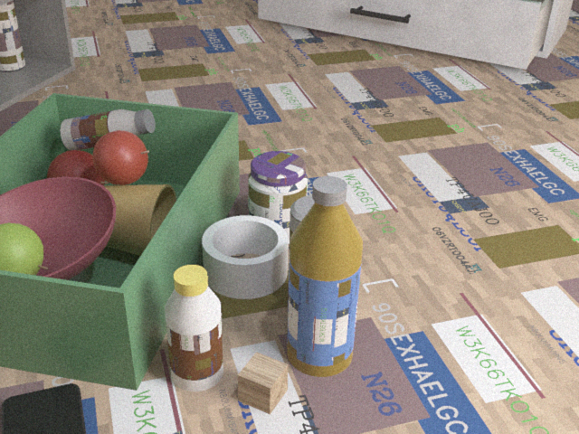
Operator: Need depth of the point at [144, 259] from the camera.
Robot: Roughly 65.5 cm.
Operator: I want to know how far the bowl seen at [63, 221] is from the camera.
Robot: Estimated at 81.7 cm.
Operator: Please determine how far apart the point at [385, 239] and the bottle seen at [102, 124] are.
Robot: 38.7 cm or so.
